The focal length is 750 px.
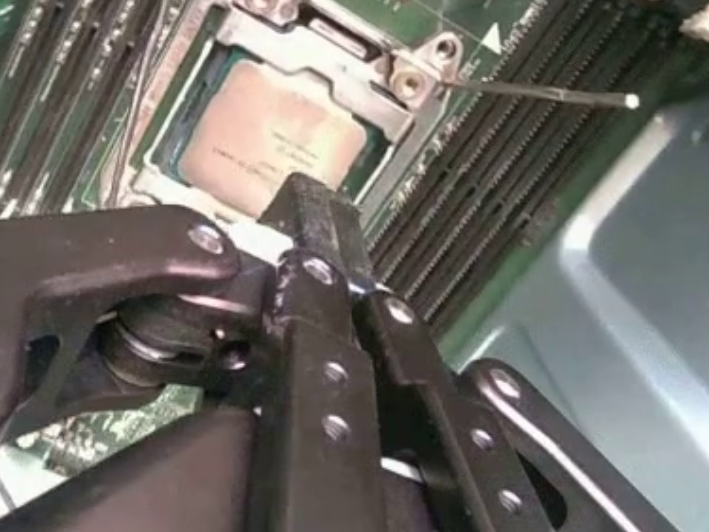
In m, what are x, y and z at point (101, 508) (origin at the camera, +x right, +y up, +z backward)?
(-0.022, -0.021, -0.064)

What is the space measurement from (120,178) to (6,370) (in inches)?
6.05

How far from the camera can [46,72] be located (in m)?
0.196

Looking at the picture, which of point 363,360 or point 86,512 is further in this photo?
point 363,360

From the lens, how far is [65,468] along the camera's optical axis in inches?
10.37

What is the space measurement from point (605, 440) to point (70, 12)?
174mm

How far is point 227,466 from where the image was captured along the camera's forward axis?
0.078 metres

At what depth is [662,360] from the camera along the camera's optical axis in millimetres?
191

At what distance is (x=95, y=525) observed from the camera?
6.2 cm

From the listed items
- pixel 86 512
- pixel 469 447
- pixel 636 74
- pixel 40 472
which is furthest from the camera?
pixel 40 472

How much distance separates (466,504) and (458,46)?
155 millimetres

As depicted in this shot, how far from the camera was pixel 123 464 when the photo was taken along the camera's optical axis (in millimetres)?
71

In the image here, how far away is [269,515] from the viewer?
67mm

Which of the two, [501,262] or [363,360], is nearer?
[363,360]

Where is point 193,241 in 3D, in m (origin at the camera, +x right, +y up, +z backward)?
(-0.024, 0.004, -0.108)

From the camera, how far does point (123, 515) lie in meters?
0.064

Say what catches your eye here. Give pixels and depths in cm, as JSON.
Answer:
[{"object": "thin latch lever", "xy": [545, 91], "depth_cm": 21.7}]
